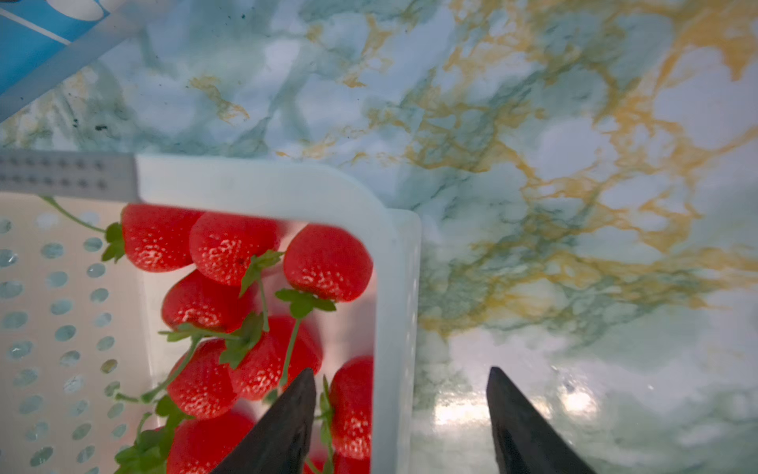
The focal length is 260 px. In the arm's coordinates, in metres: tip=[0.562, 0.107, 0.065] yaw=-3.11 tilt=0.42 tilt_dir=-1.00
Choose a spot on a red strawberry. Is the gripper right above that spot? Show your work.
Red strawberry: at (227, 237)
Going straight down, the gripper lands at: (414, 326)
Offset right in the image ≈ -0.083 m
Offset up in the image ≈ 0.045 m
Image right, in the arm's axes = (cos(yaw), sin(yaw)) = (cos(-3.11), sin(-3.11)) = (-1.000, -0.032)
Image up, in the arm's axes = (-sin(yaw), cos(yaw)) = (0.032, -1.000)
Move = offset right × image right + offset up × image up = -0.083 × (-1.000, -0.032) + 0.045 × (0.032, -1.000) = (0.084, -0.042) m
Target = tip + move = (0.562, 0.107) + (0.084, -0.042) = (0.646, 0.065) m
Distance to move = √(0.084² + (-0.042)²) = 0.094 m
Lined up (within 0.02 m)? 0.094 ≥ 0.02, so no
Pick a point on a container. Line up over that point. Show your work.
Container: at (83, 344)
Going straight down, the gripper lands at: (414, 326)
Offset right in the image ≈ -0.197 m
Offset up in the image ≈ -0.020 m
Image right, in the arm's axes = (cos(yaw), sin(yaw)) = (cos(-3.11), sin(-3.11)) = (-1.000, -0.032)
Image up, in the arm's axes = (-sin(yaw), cos(yaw)) = (0.032, -1.000)
Move = offset right × image right + offset up × image up = -0.197 × (-1.000, -0.032) + (-0.020) × (0.032, -1.000) = (0.196, 0.026) m
Target = tip + move = (0.562, 0.107) + (0.196, 0.026) = (0.758, 0.133) m
Distance to move = √(0.196² + 0.026²) = 0.198 m
Lined up before moving (within 0.02 m)? 0.198 ≥ 0.02, so no
